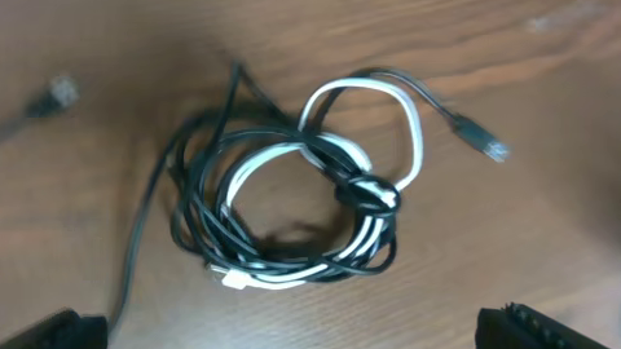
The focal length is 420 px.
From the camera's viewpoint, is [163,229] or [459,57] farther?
[459,57]

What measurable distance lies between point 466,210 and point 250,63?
0.19 meters

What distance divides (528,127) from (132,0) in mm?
319

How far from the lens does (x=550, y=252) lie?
336 mm

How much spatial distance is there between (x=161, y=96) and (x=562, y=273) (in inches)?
12.97

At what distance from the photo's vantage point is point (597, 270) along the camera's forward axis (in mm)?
345

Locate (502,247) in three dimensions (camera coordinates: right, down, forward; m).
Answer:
(0.146, 0.056, 0.325)

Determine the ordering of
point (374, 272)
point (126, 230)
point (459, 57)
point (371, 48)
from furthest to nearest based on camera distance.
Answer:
point (459, 57) > point (371, 48) > point (374, 272) > point (126, 230)

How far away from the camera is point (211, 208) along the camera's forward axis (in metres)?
0.27

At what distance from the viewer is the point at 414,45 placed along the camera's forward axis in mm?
339

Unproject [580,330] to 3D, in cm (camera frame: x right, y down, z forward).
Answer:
(20.9, 12.1, 33.0)

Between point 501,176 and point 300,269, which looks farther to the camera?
point 501,176

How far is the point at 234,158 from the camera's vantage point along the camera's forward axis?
0.28 metres

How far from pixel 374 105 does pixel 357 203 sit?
8.6cm

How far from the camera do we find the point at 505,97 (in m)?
0.35

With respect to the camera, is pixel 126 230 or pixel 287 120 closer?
pixel 126 230

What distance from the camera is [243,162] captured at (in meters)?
0.28

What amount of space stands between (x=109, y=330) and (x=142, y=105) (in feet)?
0.47

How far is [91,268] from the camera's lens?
24.5 cm

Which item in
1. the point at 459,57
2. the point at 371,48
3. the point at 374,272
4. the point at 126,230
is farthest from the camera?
the point at 459,57

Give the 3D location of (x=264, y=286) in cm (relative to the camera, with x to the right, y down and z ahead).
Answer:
(-3.0, 7.2, 26.7)

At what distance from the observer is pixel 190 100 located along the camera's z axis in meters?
0.28

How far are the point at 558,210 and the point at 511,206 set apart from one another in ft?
0.14
